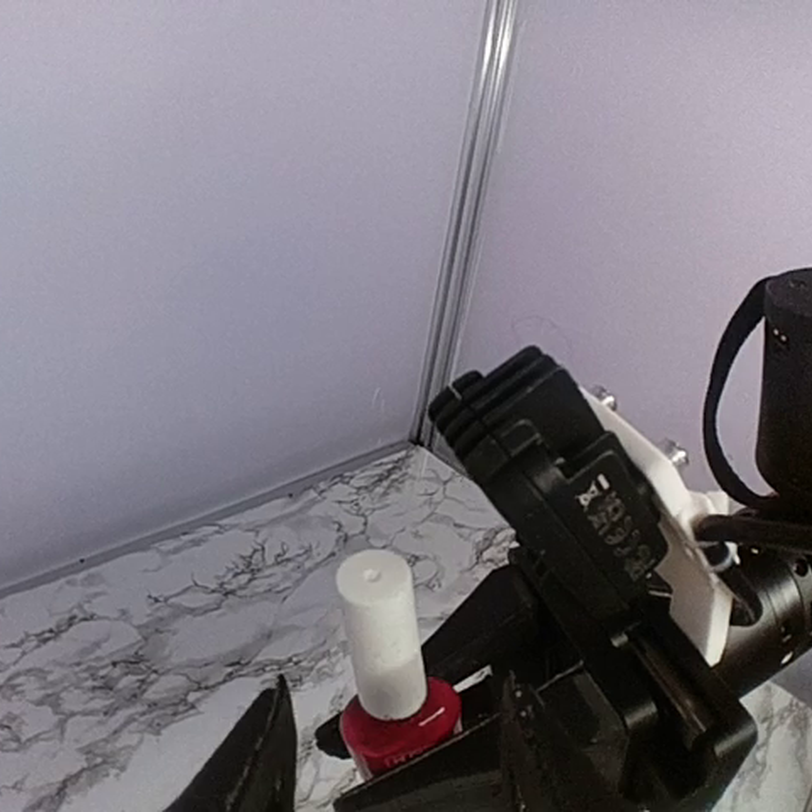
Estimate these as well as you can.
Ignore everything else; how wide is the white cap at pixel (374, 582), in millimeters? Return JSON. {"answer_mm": 14}
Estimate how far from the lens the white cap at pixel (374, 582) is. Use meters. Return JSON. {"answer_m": 0.106}
